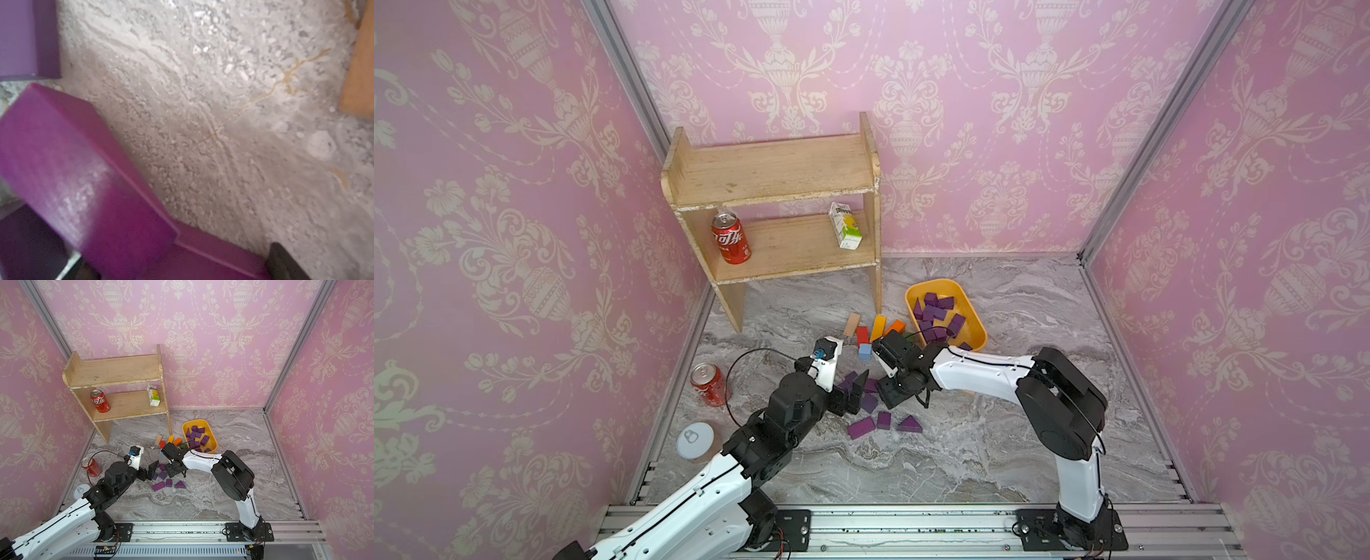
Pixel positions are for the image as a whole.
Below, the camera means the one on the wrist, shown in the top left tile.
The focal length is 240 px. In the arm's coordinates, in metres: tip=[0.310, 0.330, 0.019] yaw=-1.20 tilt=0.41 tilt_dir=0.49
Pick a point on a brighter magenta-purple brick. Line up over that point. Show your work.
Brighter magenta-purple brick: at (74, 185)
Going straight down, the gripper lands at: (182, 258)
Offset right in the image ≈ -0.031 m
Offset up in the image ≈ 0.033 m
Image right, in the arm's axes = (cos(yaw), sin(yaw)) = (cos(-1.20), sin(-1.20)) = (0.362, -0.932)
Image up, in the arm's axes = (-sin(yaw), cos(yaw)) = (0.932, 0.362)
Move = offset right · image right + offset up · image up = -0.031 · (0.362, -0.932) + 0.033 · (0.932, 0.362) = (0.020, 0.041) m
Goal = tip + move = (0.310, 0.330) + (0.020, 0.041) = (0.330, 0.371) m
Length of the move = √(0.020² + 0.041²) = 0.046 m
Lined up before the move (within 0.02 m)? 0.046 ≥ 0.02, so no
